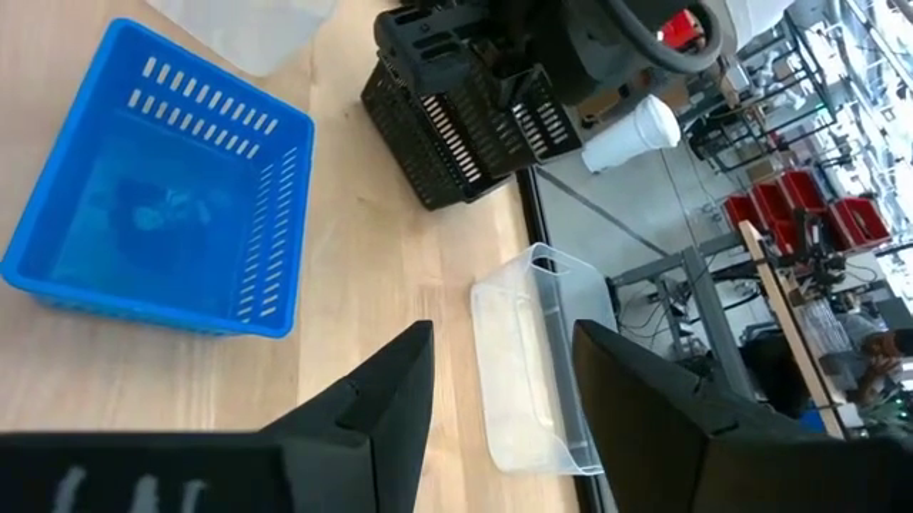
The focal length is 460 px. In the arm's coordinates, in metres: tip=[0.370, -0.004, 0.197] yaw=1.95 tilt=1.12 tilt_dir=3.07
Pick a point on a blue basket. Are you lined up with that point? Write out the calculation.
Blue basket: pixel (160, 234)
Going straight down, the gripper lands at: (209, 456)
Offset right in the image ≈ -0.061 m
Offset up in the image ≈ 0.108 m
Image right, in the arm's axes = (cos(yaw), sin(yaw)) = (cos(1.95), sin(1.95)) = (-0.370, 0.929)
Image up, in the arm's axes = (-sin(yaw), cos(yaw)) = (-0.929, -0.370)
Move = offset right * image right + offset up * image up = -0.061 * (-0.370, 0.929) + 0.108 * (-0.929, -0.370) = (-0.078, -0.097) m
Target = tip + move = (0.370, -0.004) + (-0.078, -0.097) = (0.292, -0.101) m
Distance to move = sqrt((-0.078)^2 + (-0.097)^2) = 0.124 m
Lined up (within 0.02 m)? 0.124 >= 0.02, so no
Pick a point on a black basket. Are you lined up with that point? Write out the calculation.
Black basket: pixel (461, 141)
Going straight down, the gripper lands at: (209, 456)
Offset right in the image ≈ 0.114 m
Offset up in the image ≈ 0.264 m
Image right, in the arm's axes = (cos(yaw), sin(yaw)) = (cos(1.95), sin(1.95)) = (-0.370, 0.929)
Image up, in the arm's axes = (-sin(yaw), cos(yaw)) = (-0.929, -0.370)
Move = offset right * image right + offset up * image up = 0.114 * (-0.370, 0.929) + 0.264 * (-0.929, -0.370) = (-0.287, 0.008) m
Target = tip + move = (0.370, -0.004) + (-0.287, 0.008) = (0.083, 0.004) m
Distance to move = sqrt((-0.287)^2 + 0.008^2) = 0.287 m
Lined up (within 0.02 m)? 0.287 >= 0.02, so no
